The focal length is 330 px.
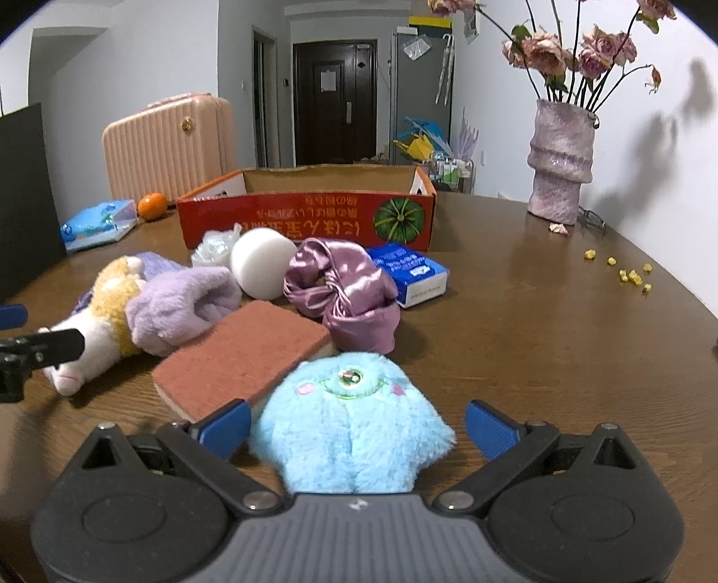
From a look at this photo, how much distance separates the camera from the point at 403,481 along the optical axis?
0.438ft

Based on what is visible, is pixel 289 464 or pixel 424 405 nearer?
pixel 289 464

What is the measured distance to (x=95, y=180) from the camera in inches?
98.10

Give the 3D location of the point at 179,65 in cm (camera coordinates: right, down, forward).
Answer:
(-157.7, -225.3, 192.2)

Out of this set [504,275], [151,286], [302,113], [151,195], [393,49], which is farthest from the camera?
[302,113]

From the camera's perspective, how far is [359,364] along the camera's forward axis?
17.1 centimetres

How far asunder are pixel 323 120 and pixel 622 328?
4.940 metres

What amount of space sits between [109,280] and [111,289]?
0.020 m

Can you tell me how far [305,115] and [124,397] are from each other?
5.011 meters

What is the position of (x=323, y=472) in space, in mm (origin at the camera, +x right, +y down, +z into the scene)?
(-15, 62, 130)

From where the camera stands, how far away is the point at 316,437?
0.139 meters

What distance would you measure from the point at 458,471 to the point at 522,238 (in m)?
0.409

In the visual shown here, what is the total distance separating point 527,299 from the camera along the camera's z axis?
306 mm

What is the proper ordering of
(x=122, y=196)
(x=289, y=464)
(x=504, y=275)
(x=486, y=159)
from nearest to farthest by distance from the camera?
(x=289, y=464) → (x=504, y=275) → (x=122, y=196) → (x=486, y=159)

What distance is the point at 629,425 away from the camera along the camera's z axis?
171mm

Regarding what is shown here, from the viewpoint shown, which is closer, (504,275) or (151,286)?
(151,286)

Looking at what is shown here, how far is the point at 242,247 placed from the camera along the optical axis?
0.870 feet

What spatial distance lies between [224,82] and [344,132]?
2377 mm

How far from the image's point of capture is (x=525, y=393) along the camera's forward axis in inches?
8.03

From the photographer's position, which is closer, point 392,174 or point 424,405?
point 424,405

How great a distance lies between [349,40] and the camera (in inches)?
133.11

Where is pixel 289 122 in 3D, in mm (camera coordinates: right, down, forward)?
(-1000, -2863, 4047)

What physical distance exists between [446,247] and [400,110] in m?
2.842
